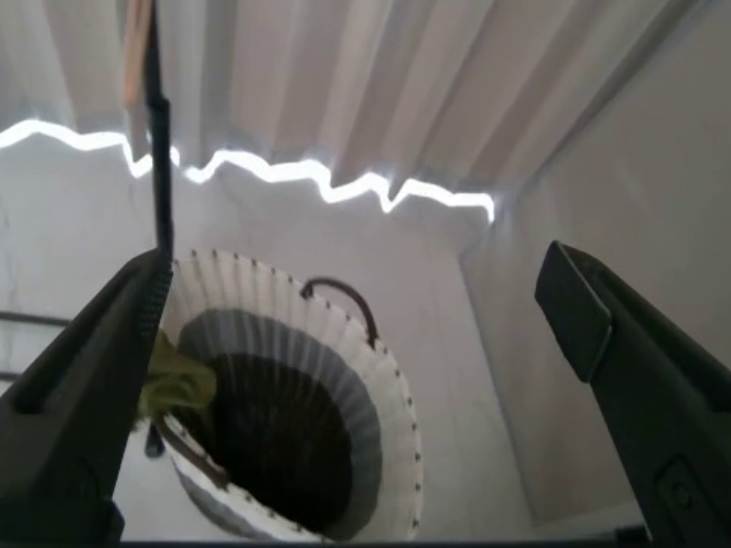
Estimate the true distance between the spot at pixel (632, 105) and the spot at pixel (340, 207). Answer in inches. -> approx. 30.9 in
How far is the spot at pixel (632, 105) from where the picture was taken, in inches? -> approx. 44.3 in
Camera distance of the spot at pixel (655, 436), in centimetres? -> approx. 15.5 cm
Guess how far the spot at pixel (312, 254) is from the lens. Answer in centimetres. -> approx. 139.6 cm
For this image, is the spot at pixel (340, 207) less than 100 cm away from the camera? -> no
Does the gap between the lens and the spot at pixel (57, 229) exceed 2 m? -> no
